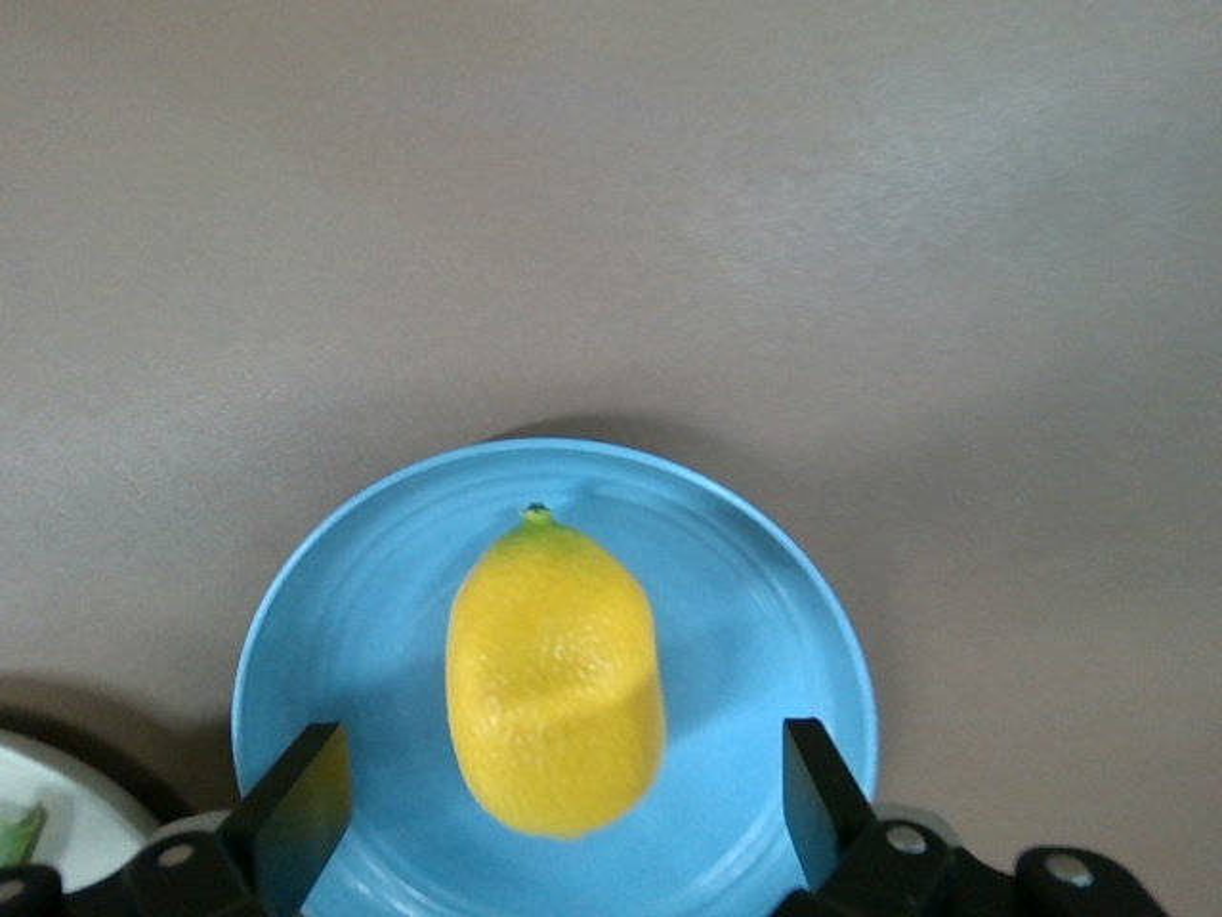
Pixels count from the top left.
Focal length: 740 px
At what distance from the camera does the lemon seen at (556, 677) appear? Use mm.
Approx. 179 mm
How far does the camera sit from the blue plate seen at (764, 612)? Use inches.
Approx. 8.8 in
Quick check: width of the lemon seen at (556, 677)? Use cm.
Approx. 5.5 cm
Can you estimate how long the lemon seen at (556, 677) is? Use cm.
Approx. 8.8 cm
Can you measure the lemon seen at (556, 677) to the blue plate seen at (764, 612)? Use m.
Approx. 0.075 m
